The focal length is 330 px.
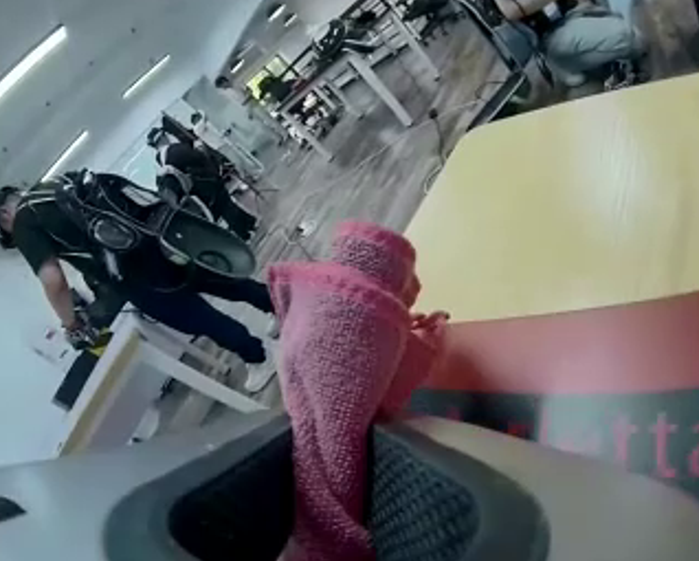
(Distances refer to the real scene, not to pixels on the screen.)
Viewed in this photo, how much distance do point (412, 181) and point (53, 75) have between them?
529.6cm

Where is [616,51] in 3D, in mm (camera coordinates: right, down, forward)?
(1050, -841, 895)

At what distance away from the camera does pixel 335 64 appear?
2046mm

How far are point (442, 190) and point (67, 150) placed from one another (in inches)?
231.95

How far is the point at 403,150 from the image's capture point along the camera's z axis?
211.0 cm

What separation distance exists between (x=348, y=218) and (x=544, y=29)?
1484mm

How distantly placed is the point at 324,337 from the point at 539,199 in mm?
204

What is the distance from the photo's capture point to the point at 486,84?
5.939 feet

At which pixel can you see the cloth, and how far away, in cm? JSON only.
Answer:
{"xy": [337, 348], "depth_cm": 7.9}

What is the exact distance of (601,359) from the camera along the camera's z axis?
0.332ft

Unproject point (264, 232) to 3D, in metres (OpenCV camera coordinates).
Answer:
(-0.827, -0.465, 3.143)

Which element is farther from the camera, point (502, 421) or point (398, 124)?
point (398, 124)

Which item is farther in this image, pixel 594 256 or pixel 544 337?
pixel 594 256

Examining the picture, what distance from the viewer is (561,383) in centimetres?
10.7

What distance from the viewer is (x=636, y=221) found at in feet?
0.490

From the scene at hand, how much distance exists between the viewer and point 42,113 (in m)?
3.449

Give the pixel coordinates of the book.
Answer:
(673,348)

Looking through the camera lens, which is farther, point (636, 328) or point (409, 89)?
point (409, 89)

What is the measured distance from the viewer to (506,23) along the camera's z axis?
1.064 metres
